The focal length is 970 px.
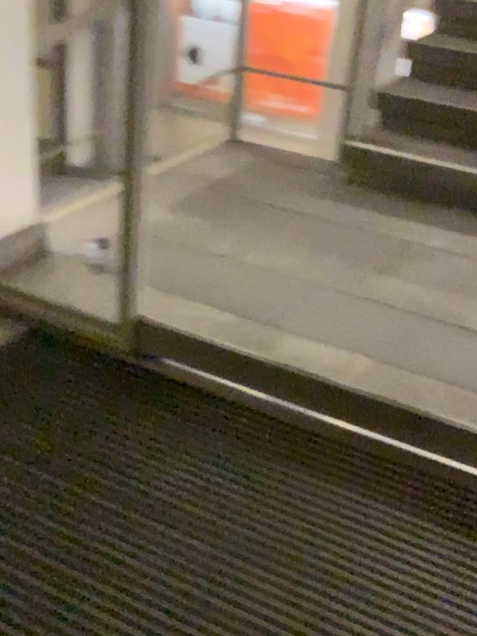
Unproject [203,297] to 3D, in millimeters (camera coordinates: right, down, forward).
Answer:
(-113, -63, 3095)

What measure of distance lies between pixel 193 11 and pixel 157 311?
1905 millimetres

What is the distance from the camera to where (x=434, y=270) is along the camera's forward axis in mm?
3443

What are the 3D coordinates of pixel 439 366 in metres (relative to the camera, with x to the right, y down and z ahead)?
(0.58, 0.14, 2.82)

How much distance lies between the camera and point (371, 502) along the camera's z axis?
223 centimetres

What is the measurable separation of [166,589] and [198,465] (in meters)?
0.43

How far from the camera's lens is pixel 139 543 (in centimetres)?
203

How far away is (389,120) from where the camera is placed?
435 centimetres

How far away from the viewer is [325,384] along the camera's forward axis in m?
2.54

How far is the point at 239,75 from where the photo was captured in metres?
4.43

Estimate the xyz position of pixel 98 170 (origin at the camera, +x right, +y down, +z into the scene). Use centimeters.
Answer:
(-62, -65, 430)

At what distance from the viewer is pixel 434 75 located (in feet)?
14.5

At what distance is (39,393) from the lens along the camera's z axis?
2506 millimetres

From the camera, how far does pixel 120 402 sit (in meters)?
2.51

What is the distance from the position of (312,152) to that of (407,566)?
2.71 m
